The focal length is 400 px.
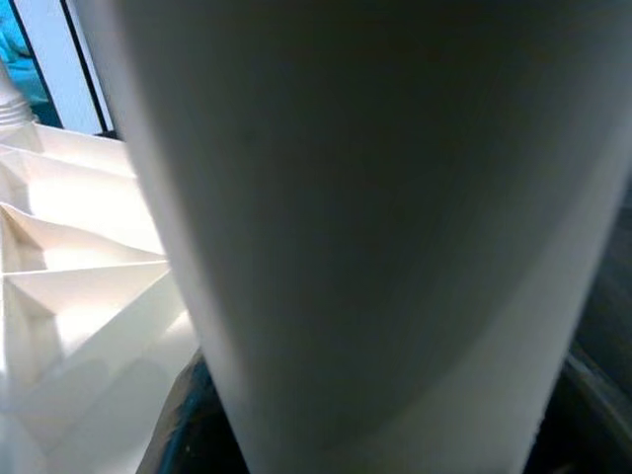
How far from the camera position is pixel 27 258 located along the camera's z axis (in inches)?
10.50

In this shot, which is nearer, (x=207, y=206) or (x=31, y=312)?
(x=207, y=206)

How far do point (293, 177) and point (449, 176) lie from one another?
0.018 metres

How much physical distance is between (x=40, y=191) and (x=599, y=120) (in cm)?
38.1

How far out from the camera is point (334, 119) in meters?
0.043

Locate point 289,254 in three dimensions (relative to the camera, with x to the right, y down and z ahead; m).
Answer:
(-0.003, 0.003, 0.049)

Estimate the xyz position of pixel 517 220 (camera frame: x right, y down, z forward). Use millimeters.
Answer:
(25, -2, 49)

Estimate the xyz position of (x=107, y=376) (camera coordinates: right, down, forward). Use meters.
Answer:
(-0.107, 0.073, 0.202)

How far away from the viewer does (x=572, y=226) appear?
5.5 cm

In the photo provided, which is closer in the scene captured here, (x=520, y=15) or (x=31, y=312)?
(x=520, y=15)

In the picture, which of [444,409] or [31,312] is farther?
[31,312]

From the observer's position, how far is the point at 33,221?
270mm

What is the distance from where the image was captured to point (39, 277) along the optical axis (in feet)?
0.722

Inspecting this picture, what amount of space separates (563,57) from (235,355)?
2.25 inches

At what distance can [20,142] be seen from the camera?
336 millimetres

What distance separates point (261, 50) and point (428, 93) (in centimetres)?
1.8

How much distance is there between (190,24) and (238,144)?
0.014 meters

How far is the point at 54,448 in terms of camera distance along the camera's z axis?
17.6 cm

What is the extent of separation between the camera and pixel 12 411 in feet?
0.562

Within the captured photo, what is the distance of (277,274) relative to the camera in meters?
0.050
